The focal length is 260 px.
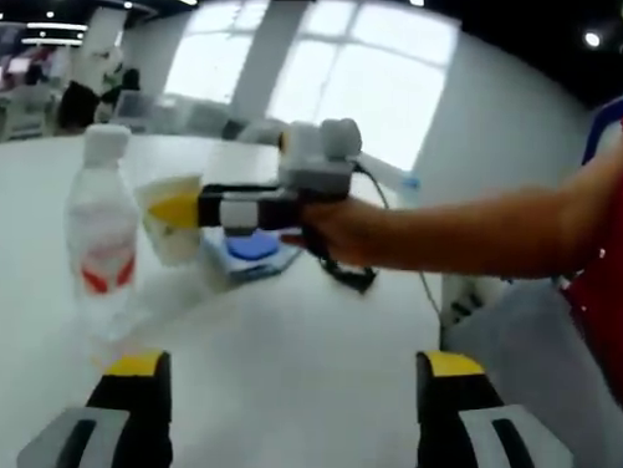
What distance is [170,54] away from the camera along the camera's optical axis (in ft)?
11.148

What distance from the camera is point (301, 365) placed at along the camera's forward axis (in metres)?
0.242

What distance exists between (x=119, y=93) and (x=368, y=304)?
2765 mm

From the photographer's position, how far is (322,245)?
10.64 inches

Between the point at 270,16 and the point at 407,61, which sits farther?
the point at 270,16

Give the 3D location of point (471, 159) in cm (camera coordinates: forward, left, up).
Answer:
(206.4, -150.2, 69.4)

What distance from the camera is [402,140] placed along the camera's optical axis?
7.704ft

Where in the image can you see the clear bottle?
(103, 244)

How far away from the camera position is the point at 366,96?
240.8cm

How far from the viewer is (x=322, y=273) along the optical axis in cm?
42.8

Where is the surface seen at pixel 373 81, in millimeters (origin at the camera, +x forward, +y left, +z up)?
(2336, -660, 1560)

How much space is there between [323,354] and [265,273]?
143 millimetres

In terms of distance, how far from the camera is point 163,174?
0.561 m

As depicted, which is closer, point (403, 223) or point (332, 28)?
point (403, 223)

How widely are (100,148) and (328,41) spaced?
314.7 centimetres

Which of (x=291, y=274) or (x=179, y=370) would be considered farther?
(x=291, y=274)

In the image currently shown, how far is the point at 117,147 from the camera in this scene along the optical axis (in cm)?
12.3

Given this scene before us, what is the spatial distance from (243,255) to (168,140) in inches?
34.10
